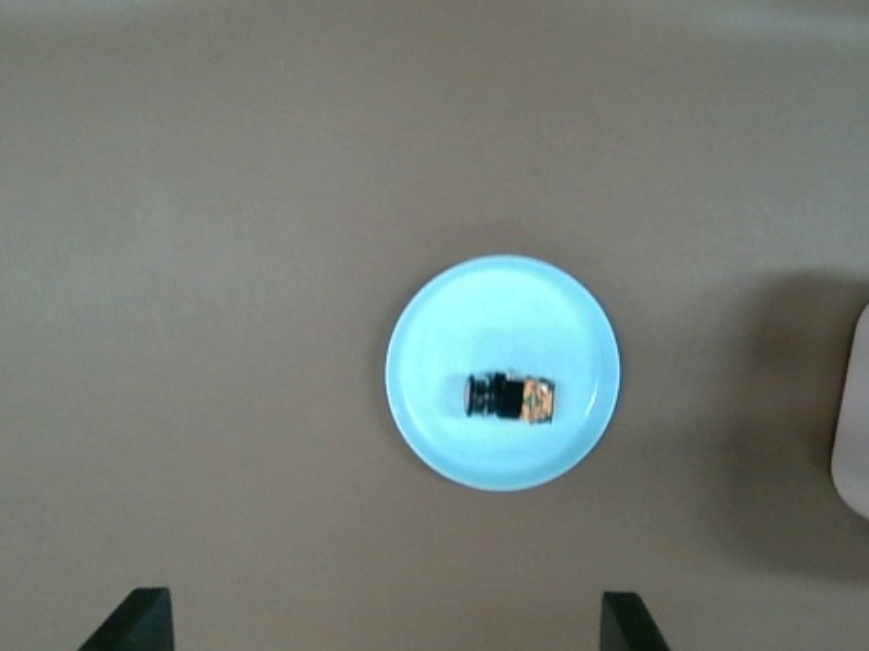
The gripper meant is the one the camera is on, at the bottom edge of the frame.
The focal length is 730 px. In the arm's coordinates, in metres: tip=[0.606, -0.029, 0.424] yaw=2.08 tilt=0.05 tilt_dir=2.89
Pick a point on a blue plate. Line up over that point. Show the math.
Blue plate: at (498, 312)
Going straight down, the gripper lands at: (401, 409)
Offset right in the picture ~ 0.079 m
Offset up in the picture ~ 0.076 m
Picture right, in the arm's axes = (cos(yaw), sin(yaw)) = (cos(2.08), sin(2.08)) = (-0.487, 0.873)
Picture up, in the arm's axes = (-sin(yaw), cos(yaw)) = (-0.873, -0.487)
Move = offset right * picture right + offset up * picture up = 0.079 * (-0.487, 0.873) + 0.076 * (-0.873, -0.487) = (-0.105, 0.032) m
Target = tip + move = (0.606, -0.029) + (-0.105, 0.032) = (0.501, 0.003) m
Length of the move = sqrt((-0.105)**2 + 0.032**2) = 0.110 m
Lined up to begin with (within 0.02 m)? 0.110 >= 0.02, so no
